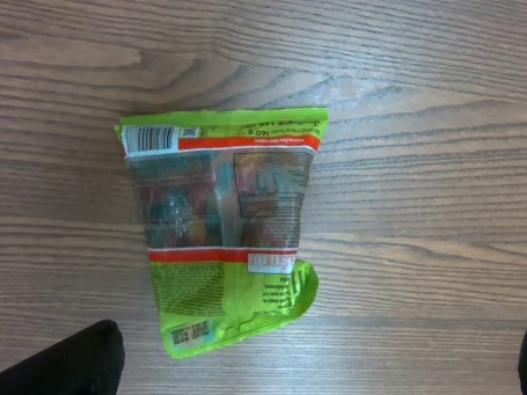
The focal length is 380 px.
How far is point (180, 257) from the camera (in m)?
0.258
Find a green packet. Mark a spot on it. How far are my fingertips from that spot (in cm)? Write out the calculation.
Where the fingertips would meet: pixel (311, 342), depth ~ 9.5 cm
Green packet: pixel (219, 162), depth ~ 24.3 cm
Forward = object depth - fingertip depth = 24.3 - 9.5 = 14.8 cm
Right of the fingertips ~ -6.1 cm
Down from the fingertips ~ -6.4 cm
Distance = sqrt(forward**2 + right**2 + down**2) = sqrt(14.8**2 + (-6.1)**2 + (-6.4)**2) = 17.2 cm
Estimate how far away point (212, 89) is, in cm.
26.6
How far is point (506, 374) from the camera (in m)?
0.367
